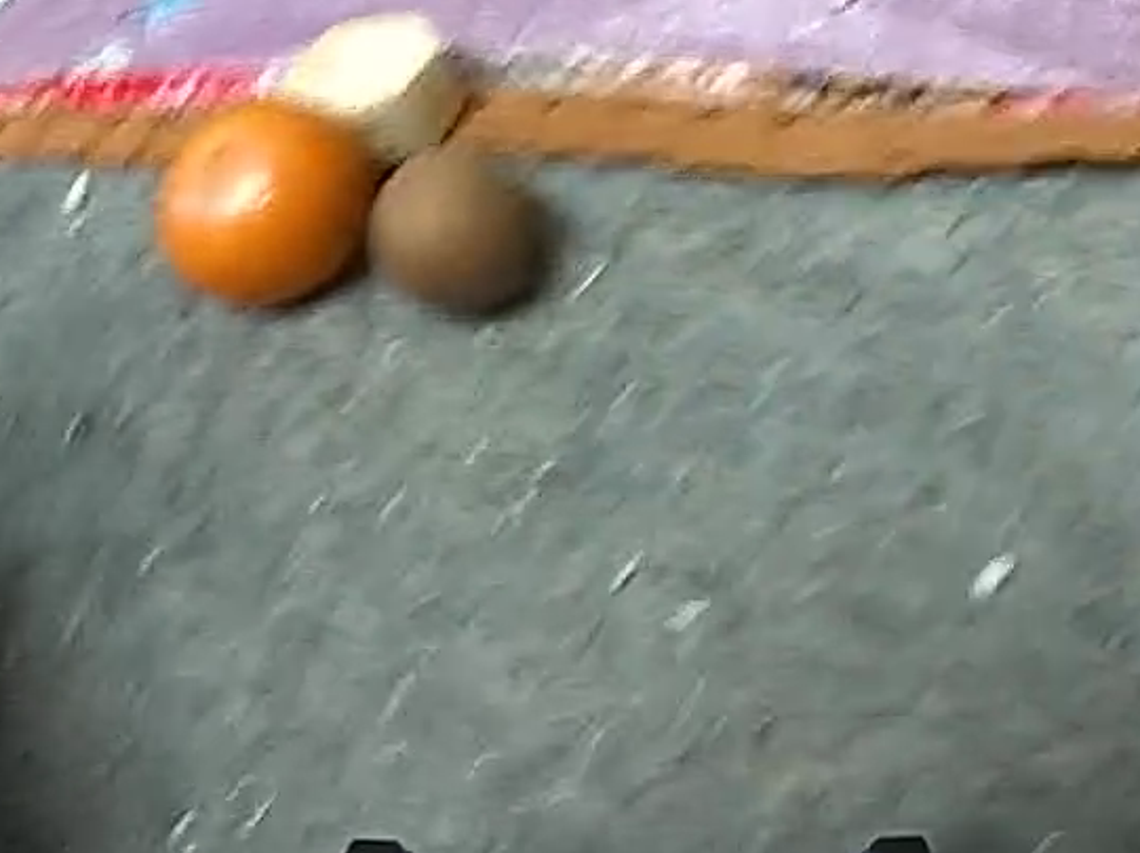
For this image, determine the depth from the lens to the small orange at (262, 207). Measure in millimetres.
181 millimetres.
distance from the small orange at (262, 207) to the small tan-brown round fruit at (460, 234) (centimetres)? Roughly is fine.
3 centimetres.
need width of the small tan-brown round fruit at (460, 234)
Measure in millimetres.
25 millimetres.
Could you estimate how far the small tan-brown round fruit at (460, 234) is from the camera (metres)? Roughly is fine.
0.17 metres.
